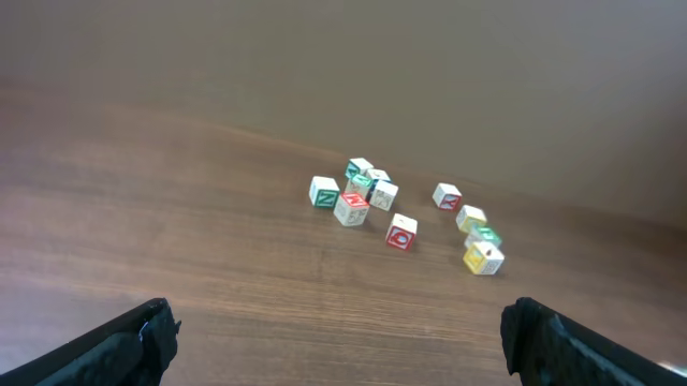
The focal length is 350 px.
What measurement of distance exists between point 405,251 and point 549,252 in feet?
0.843

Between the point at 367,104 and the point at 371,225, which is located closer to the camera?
the point at 371,225

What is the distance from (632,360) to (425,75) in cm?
56.3

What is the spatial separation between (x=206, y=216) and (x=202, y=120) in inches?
10.17

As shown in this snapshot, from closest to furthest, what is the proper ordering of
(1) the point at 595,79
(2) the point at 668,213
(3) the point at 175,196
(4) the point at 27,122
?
(3) the point at 175,196 < (4) the point at 27,122 < (1) the point at 595,79 < (2) the point at 668,213

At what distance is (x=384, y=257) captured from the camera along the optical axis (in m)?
0.404

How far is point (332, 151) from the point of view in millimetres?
616

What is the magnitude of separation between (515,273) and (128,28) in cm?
63.9

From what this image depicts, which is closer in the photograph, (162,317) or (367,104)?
(162,317)

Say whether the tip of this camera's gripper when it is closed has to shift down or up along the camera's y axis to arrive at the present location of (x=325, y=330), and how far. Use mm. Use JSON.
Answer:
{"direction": "down", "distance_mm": 84}

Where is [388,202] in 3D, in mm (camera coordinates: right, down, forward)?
(60, 12, 490)

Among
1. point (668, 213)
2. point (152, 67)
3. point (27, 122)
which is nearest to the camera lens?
point (27, 122)

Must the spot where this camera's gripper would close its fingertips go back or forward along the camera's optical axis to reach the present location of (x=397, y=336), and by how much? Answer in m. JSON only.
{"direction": "forward", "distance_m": 0.219}

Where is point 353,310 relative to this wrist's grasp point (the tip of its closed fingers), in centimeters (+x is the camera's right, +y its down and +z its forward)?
(0.9, 7.6, 23.0)

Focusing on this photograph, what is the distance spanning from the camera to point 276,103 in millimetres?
574

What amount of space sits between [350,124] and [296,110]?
95 mm

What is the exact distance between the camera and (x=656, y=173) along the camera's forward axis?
733 mm

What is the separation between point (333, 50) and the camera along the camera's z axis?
0.538 meters

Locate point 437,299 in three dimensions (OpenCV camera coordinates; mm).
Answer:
(98, 112, 368)

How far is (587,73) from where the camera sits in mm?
597

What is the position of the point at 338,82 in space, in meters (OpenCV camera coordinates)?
(-0.010, -0.181, 0.565)

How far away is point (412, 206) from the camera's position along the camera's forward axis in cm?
52.8

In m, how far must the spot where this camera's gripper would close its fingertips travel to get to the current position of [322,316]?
0.227

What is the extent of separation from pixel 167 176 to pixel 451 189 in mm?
404

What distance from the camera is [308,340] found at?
0.285 meters

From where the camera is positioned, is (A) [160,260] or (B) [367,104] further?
(B) [367,104]

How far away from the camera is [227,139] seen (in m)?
0.547
